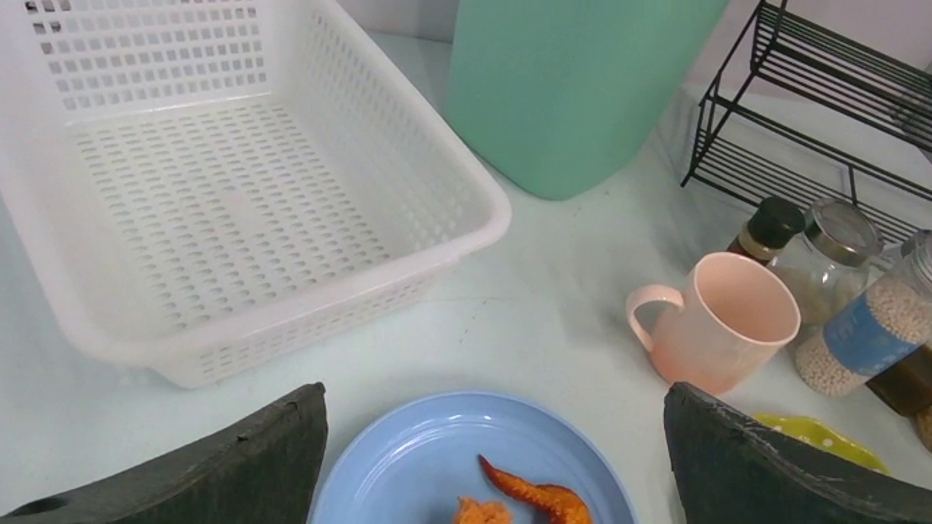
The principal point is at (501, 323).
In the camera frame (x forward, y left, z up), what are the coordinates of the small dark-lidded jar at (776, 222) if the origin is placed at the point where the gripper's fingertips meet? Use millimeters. 326, -228, 102
